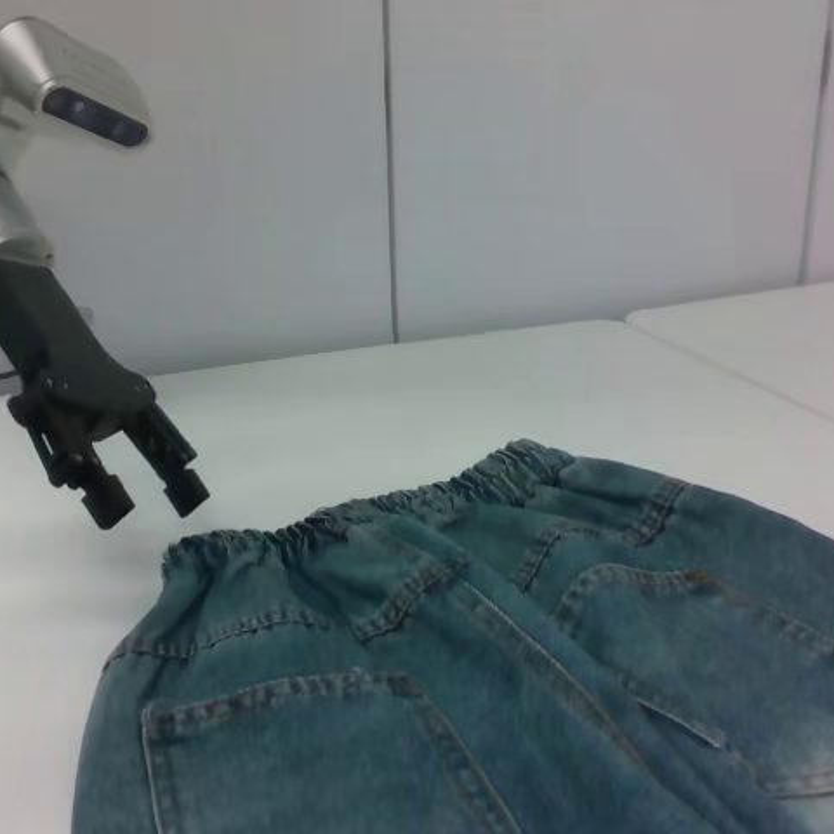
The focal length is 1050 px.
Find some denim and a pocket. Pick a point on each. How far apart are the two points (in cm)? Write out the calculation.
Denim: at (542, 642), depth: about 41.8 cm
Pocket: at (350, 751), depth: about 37.6 cm
Gap in the image plane: about 8.4 cm
Depth gap = 41.8 - 37.6 = 4.2 cm
Straight-line distance = sqrt(gap in the image plane^2 + depth gap^2) = sqrt(8.4^2 + 4.2^2) = 9.4 cm
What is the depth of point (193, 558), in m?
0.484
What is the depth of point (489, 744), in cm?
37.6
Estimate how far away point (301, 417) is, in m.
0.719
